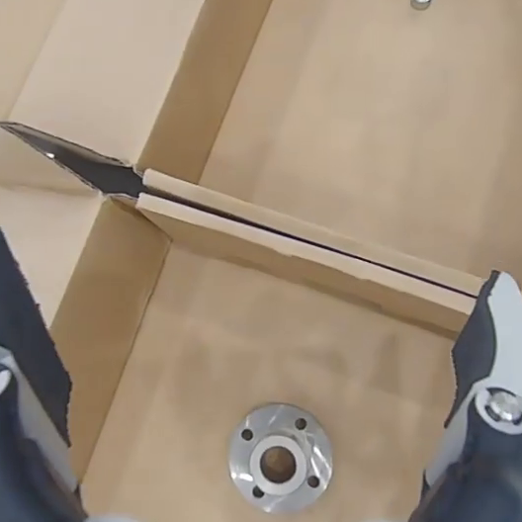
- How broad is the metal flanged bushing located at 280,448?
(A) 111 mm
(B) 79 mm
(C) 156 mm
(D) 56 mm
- (D)
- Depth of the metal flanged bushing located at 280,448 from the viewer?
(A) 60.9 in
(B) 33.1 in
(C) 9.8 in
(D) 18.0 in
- (C)
